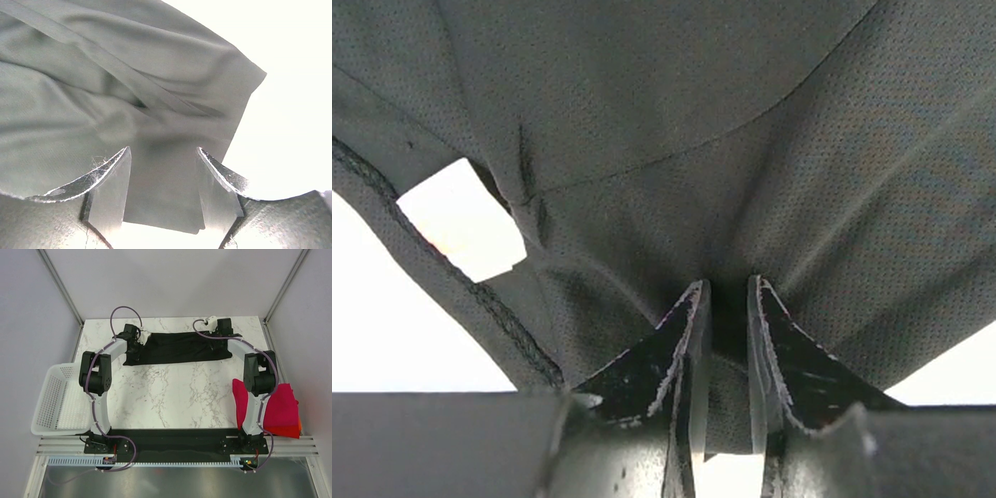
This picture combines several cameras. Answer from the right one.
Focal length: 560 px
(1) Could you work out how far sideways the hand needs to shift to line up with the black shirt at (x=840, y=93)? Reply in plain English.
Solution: 25 millimeters right to line up with the black shirt at (x=840, y=93).
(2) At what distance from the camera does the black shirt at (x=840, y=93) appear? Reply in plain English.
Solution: It's about 124 millimeters away.
